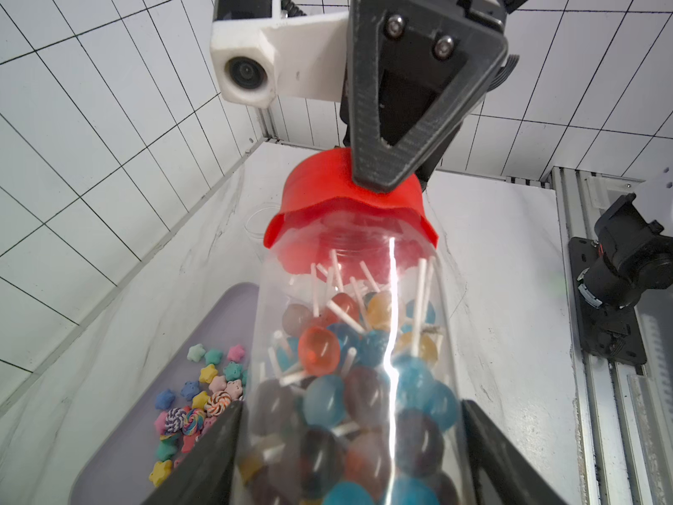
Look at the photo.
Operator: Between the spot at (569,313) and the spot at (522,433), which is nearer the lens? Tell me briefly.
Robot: The spot at (522,433) is nearer the lens.
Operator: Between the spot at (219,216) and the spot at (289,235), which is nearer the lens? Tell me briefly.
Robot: The spot at (289,235) is nearer the lens.
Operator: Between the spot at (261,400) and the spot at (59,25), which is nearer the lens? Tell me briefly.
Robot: The spot at (261,400) is nearer the lens.
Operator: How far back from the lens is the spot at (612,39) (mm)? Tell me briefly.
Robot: I'd say 438mm.
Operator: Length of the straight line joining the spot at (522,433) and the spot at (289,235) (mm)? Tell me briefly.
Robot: The distance is about 378mm.
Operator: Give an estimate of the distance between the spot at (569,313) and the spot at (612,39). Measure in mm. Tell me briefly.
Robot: I get 420mm.
